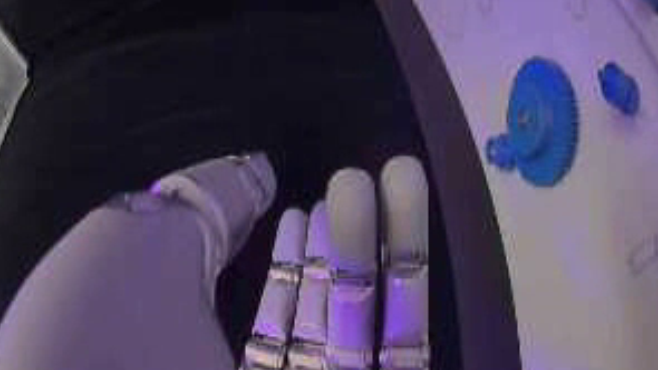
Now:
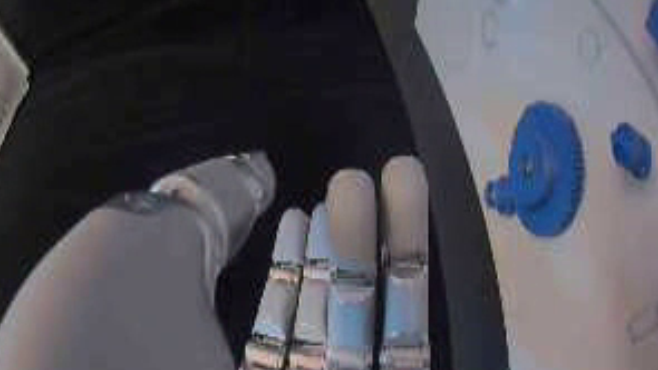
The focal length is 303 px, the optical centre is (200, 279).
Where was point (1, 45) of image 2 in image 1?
[0, 42]
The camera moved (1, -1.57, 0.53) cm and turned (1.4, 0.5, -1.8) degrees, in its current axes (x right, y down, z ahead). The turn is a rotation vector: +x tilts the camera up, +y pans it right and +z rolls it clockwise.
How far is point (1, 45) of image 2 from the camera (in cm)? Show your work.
Same point in image 1: (0, 42)
Lens distortion: too large to triangulate
Depth by eye ≈ 131.1 cm
